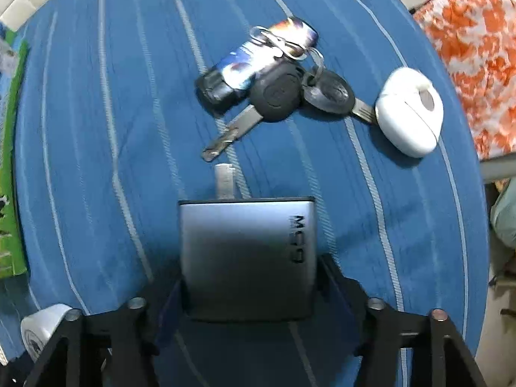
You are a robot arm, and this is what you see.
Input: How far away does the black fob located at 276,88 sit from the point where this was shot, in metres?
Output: 0.116 metres.
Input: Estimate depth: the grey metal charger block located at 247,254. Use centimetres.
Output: 9.4 centimetres.
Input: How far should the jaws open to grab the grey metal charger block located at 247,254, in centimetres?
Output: 5.9 centimetres.
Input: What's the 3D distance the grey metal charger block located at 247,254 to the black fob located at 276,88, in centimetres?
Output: 8.6 centimetres.
